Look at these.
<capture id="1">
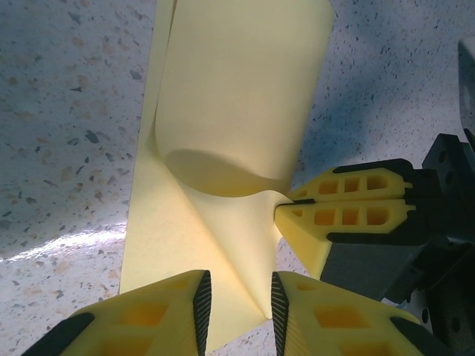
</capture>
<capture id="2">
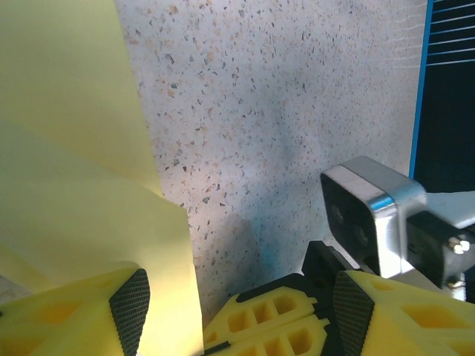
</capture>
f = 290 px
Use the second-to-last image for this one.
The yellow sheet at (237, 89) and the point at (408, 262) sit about 104mm from each other.
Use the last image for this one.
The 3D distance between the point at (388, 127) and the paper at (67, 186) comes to 385mm.
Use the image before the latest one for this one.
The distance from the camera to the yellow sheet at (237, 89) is 131mm.
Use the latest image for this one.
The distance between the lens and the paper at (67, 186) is 86mm.
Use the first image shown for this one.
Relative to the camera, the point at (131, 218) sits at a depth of 117mm.
